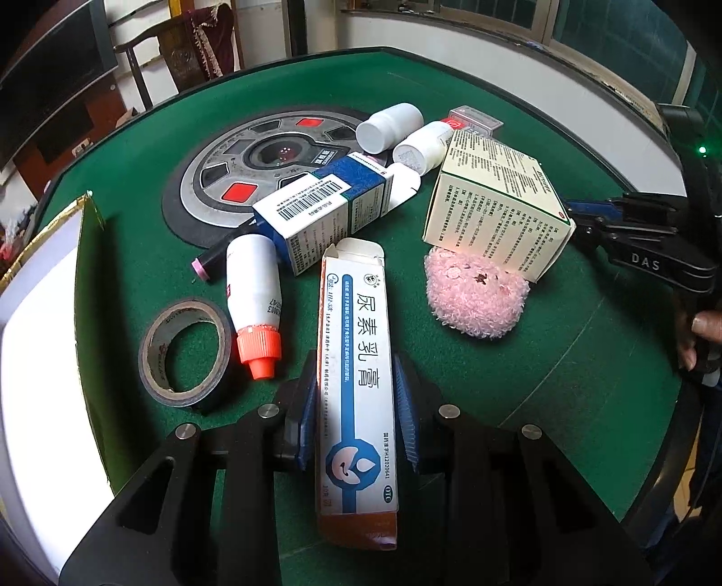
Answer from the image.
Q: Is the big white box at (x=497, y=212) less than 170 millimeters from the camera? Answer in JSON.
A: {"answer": true}
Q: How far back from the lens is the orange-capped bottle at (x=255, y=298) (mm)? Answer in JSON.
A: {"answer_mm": 117}
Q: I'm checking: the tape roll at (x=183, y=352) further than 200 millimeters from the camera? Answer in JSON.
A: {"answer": false}
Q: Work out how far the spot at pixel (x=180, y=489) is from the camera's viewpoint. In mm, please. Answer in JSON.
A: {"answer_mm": 45}
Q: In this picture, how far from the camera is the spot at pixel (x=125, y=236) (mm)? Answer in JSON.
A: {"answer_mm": 168}
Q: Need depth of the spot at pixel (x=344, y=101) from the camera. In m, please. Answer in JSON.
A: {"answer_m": 0.278}
